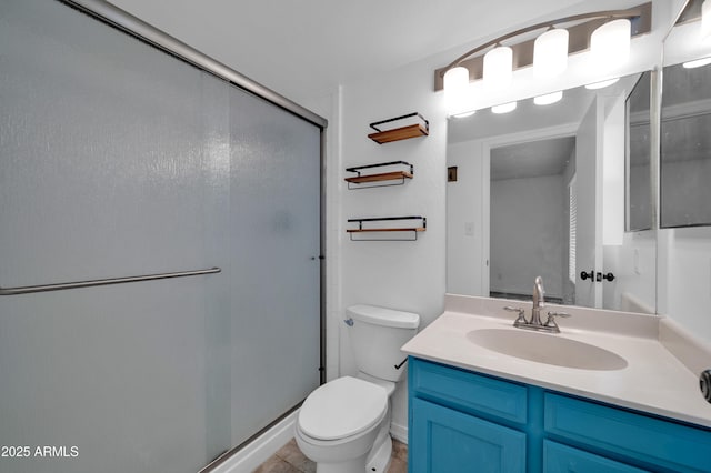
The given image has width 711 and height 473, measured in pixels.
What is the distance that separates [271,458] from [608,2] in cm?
274

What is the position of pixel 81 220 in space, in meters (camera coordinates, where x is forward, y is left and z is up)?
(0.98, 0.94, 0.06)

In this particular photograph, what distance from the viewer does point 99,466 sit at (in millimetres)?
1024

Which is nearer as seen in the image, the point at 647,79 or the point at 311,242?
the point at 647,79

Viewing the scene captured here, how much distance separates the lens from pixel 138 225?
1.12 metres

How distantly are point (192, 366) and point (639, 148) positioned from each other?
6.97 ft

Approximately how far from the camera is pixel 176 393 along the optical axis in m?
1.24

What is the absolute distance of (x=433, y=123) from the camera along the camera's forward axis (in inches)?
63.2

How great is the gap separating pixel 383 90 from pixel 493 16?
660 millimetres

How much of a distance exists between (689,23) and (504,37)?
60cm

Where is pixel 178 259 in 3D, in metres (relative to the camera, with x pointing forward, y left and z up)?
(1.25, 0.78, -0.10)

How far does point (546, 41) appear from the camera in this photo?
4.00 ft

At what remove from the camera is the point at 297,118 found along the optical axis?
6.06 ft

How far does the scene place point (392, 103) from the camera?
174 centimetres

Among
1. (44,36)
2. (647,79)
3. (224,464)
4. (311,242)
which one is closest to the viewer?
(44,36)

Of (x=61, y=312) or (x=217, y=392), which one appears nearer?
(x=61, y=312)

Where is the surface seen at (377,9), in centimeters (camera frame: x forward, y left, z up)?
(127, -10, 101)

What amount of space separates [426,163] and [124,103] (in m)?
1.39

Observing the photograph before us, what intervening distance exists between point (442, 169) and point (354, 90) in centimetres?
83

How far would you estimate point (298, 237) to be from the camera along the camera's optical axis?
73.4 inches

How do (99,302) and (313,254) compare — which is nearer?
(99,302)

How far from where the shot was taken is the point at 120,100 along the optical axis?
3.51ft

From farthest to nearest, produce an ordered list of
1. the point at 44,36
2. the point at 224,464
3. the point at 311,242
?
the point at 311,242
the point at 224,464
the point at 44,36
